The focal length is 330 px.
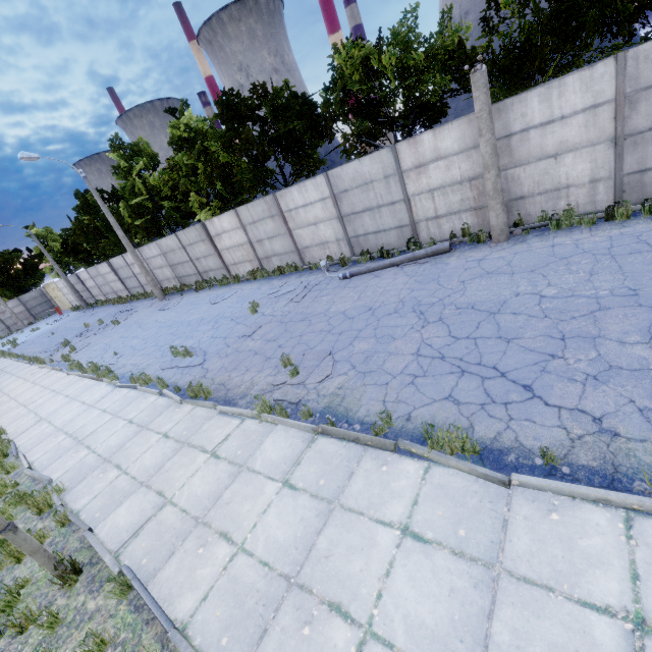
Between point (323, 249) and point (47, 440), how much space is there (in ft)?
40.0

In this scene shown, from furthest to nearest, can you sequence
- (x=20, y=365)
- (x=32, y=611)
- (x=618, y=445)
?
(x=20, y=365) > (x=32, y=611) > (x=618, y=445)

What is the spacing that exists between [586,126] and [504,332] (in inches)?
267

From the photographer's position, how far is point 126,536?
5.24m

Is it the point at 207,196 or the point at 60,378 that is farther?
the point at 207,196

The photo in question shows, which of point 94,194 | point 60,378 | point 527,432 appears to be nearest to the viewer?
point 527,432

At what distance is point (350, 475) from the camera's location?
15.6 ft

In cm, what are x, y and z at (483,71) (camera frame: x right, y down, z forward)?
(401, -648, 830)

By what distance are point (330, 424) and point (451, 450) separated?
2067 mm

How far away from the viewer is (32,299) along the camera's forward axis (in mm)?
43812

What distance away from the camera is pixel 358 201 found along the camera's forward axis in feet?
43.2

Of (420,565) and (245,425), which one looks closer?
(420,565)

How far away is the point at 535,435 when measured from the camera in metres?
4.27

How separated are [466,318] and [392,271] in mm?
4637

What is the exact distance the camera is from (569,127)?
28.8 feet

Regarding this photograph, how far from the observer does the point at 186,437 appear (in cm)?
715

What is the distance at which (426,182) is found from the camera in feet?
37.6

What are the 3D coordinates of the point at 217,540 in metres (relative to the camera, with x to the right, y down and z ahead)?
(-1.54, 3.05, 4.63)

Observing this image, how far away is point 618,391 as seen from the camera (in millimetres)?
4379

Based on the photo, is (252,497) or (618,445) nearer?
(618,445)

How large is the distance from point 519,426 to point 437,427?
108cm

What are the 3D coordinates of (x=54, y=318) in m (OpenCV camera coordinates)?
(-33.10, -0.93, 39.75)

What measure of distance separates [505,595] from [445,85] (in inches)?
767
